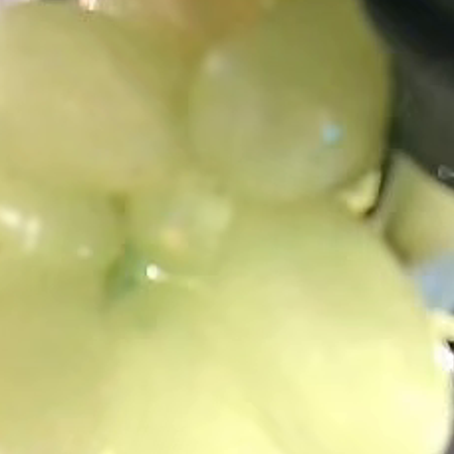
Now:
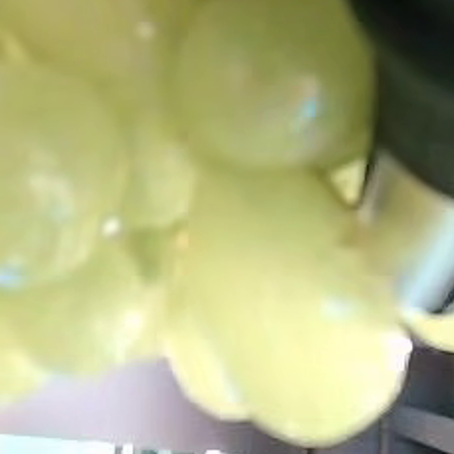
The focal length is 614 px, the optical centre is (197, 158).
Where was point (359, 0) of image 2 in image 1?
on the gripper
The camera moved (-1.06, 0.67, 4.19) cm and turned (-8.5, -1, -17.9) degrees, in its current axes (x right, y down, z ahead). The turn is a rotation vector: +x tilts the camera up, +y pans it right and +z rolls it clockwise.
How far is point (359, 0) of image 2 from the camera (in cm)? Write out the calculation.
In image 1: it moves with the camera, so can't triangulate
Estimated depth ≈ 6.1 cm
